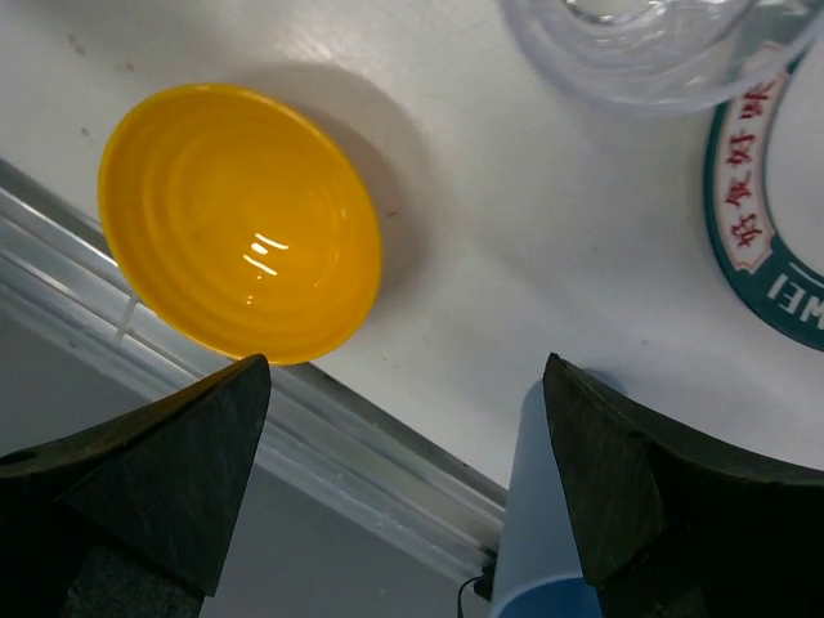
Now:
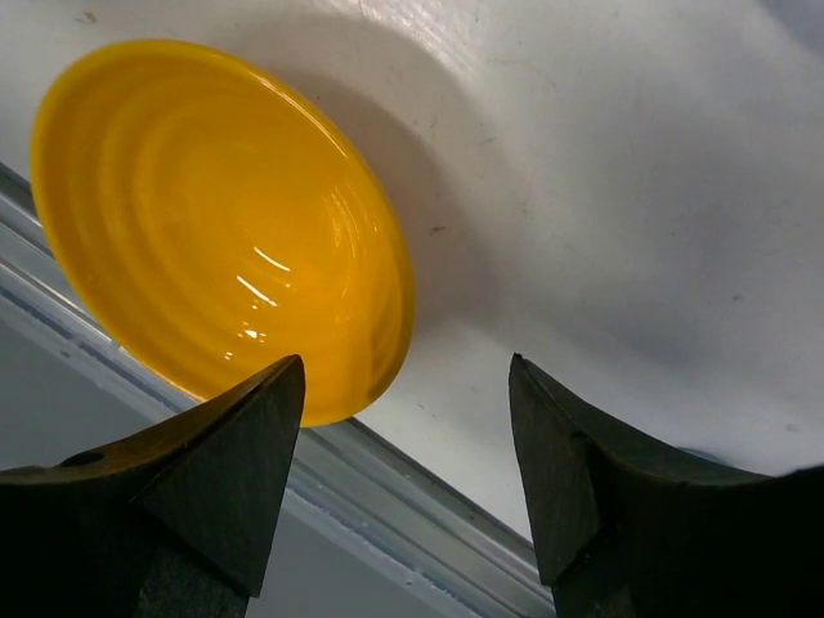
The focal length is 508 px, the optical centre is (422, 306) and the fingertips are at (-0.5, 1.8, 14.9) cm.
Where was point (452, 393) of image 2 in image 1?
[409, 344]
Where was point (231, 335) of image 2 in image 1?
[239, 302]
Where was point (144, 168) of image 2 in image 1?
[177, 177]
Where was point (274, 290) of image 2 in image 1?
[273, 264]
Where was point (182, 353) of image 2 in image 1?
[200, 316]
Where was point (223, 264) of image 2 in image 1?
[233, 246]
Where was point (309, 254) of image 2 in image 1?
[301, 235]
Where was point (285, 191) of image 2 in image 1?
[284, 187]
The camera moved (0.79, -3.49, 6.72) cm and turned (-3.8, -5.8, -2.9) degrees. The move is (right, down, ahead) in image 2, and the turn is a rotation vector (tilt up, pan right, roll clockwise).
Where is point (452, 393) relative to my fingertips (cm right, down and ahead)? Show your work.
Match in image 1: (409, 344)
Lens distortion: small
With the camera's turn undone = (409, 344) rotated by (3.8, 5.8, 2.9) degrees = (459, 311)
Shift in y = 311 − 393 = -82 px
Pixels from centre = 311 − 306 = 5 px
Depth = (focal length × move down − pixels from centre × move ahead) ÷ shift = (508 × (-3.49) − 5 × 6.72) ÷ (-82) = (-1772.92 − 33.6) ÷ (-82) = -1806.52 ÷ (-82) = 22.0 cm
Right of the camera = (x − centre x) × depth ÷ focal length = (452 − 422) × 22.0 ÷ 508 = 1.3 cm
Down from the camera = (y − centre y) × depth ÷ focal length = (393 − 306) × 22.0 ÷ 508 = 3.8 cm
Offset = (right, down, depth) − fingertips = (1.3, 3.8, 22.0) − (-0.5, 1.8, 14.9) = (1.8, 2.0, 7.1) cm
Between the fingers? no
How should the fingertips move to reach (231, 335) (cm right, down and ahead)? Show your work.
Match in image 1: (239, 302)
Lens distortion: small
With the camera's turn undone = (239, 302) rotated by (3.8, 5.8, 2.9) degrees = (296, 261)
Shift in y = 261 − 335 = -74 px
Pixels from centre = 261 − 306 = -45 px
Depth = (focal length × move down − pixels from centre × move ahead) ÷ shift = (508 × (-3.49) − (-45) × 6.72) ÷ (-74) = (-1772.92 − (-302.4)) ÷ (-74) = -1470.52 ÷ (-74) = 19.9 cm
Right of the camera = (x − centre x) × depth ÷ focal length = (231 − 422) × 19.9 ÷ 508 = -7.5 cm
Down from the camera = (y − centre y) × depth ÷ focal length = (335 − 306) × 19.9 ÷ 508 = 1.1 cm
Offset = (right, down, depth) − fingertips = (-7.5, 1.1, 19.9) − (-0.5, 1.8, 14.9) = (-7.0, -0.7, 5.0) cm
Between the fingers? no
